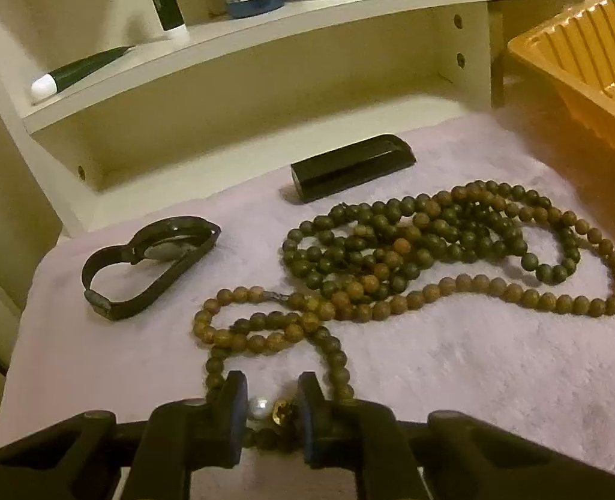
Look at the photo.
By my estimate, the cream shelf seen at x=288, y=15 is 244 millimeters from the camera.
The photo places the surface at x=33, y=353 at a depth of 203 millimeters.
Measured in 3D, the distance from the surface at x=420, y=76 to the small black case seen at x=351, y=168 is 181 millimeters.
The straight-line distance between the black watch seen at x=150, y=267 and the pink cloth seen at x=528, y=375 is 192 millimeters.
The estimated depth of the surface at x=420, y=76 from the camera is 371 millimeters.
